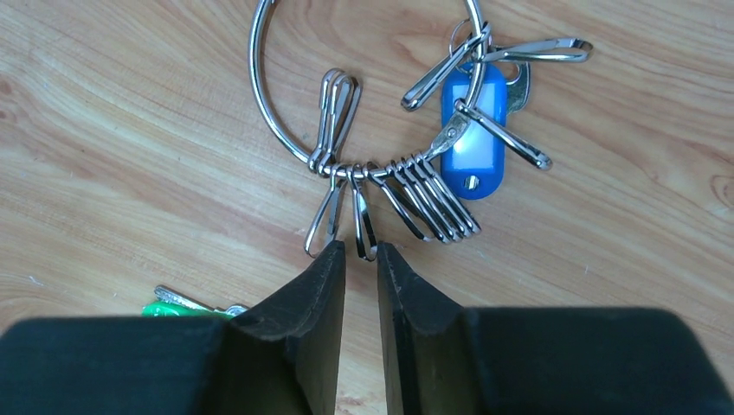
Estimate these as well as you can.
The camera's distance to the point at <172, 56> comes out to 14.0 centimetres.
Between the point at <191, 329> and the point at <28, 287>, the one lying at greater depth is the point at <28, 287>.
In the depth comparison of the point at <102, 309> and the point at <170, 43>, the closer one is the point at <170, 43>.
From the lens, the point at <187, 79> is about 14.2 centimetres away.
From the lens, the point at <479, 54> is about 12.5 centimetres away.
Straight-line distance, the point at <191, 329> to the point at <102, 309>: 17.8 centimetres.
